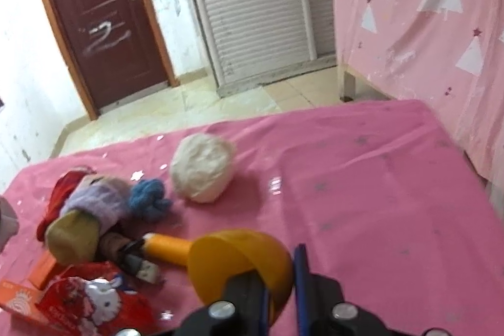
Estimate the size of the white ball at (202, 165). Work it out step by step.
Physical size ≈ 5.3 cm
Edge pixels: (191, 200), (213, 136)
Size in pixels = sqrt((213 - 191)^2 + (200 - 136)^2) = 68 px
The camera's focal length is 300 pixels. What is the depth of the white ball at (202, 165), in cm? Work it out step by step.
Distance = focal length * physical size / size in pixels = 300 * 5.3 / 68 = 23.4 cm
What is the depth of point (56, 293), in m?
0.14
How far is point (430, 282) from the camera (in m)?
0.15
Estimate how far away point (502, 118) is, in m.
0.77
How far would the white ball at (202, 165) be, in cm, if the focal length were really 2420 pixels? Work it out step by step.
Distance = focal length * physical size / size in pixels = 2420 * 5.3 / 68 = 188.6 cm
